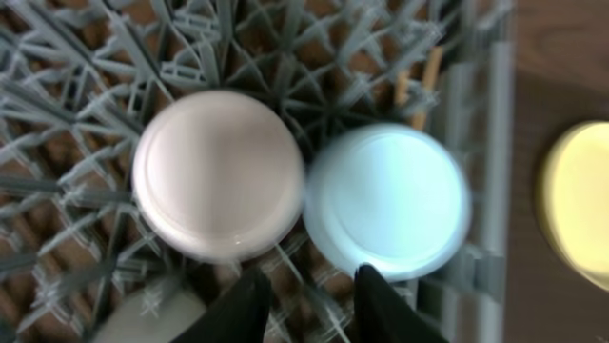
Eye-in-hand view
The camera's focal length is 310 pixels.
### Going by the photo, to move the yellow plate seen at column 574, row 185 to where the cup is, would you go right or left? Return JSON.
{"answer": "left"}

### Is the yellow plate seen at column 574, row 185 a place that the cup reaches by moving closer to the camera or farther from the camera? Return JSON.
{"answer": "farther"}

